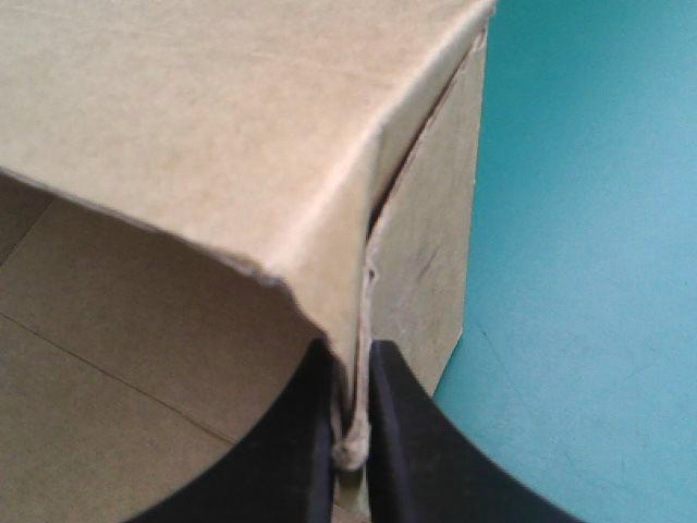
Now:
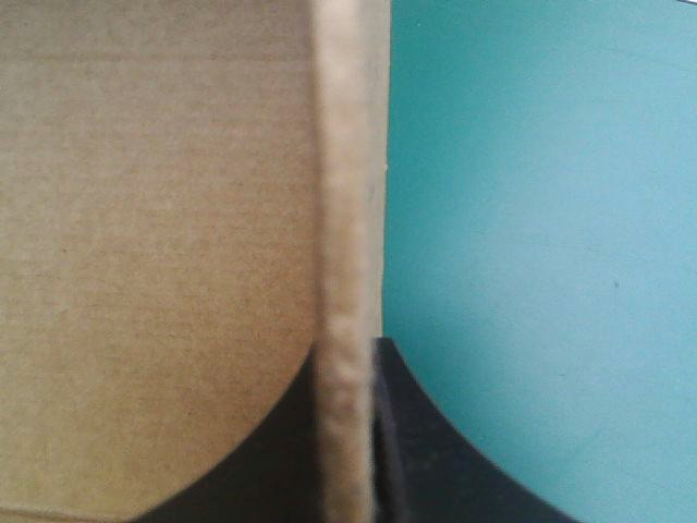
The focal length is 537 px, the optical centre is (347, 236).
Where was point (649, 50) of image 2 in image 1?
out of view
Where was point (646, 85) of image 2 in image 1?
out of view
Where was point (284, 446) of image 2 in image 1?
on the gripper
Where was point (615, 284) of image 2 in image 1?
out of view
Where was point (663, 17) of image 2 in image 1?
out of view
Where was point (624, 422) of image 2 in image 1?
out of view
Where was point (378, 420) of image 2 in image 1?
on the gripper
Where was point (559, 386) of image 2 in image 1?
out of view
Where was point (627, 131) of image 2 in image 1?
out of view
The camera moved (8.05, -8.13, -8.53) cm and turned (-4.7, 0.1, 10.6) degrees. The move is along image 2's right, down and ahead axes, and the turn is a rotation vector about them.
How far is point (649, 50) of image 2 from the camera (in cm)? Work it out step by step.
Same point in image 1: out of view, so can't triangulate
Depth ≈ 38.4 cm
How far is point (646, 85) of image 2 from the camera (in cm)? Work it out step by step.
Same point in image 1: out of view, so can't triangulate
Depth ≈ 37.7 cm
